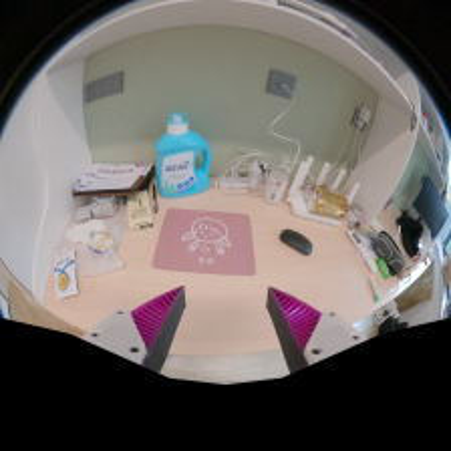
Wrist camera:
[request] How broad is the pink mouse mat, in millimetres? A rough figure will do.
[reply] 256 millimeters
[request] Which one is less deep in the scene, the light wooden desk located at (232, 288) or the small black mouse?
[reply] the light wooden desk
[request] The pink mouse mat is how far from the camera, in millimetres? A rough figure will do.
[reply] 476 millimeters
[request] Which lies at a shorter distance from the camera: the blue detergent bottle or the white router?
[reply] the blue detergent bottle
